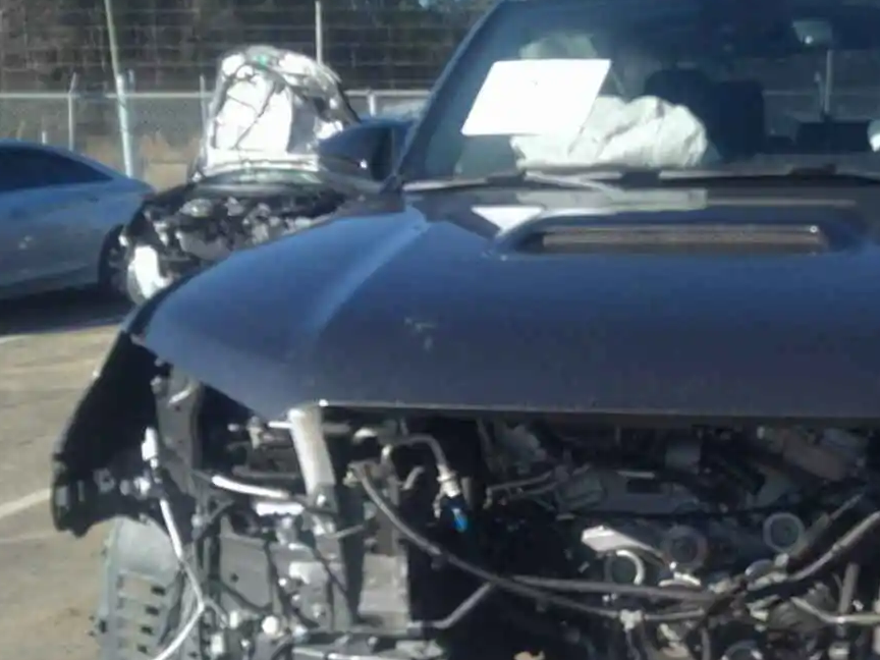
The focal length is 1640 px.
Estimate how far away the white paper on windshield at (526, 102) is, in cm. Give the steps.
Edge pixels: (461, 131), (609, 60)
True size ≈ 43.0 cm
Size in the image = √((609 − 461)² + (131 − 60)²) = 164 px
Depth = focal length × true size / size in the image = 1640 × 43.0 / 164 = 430.0 cm
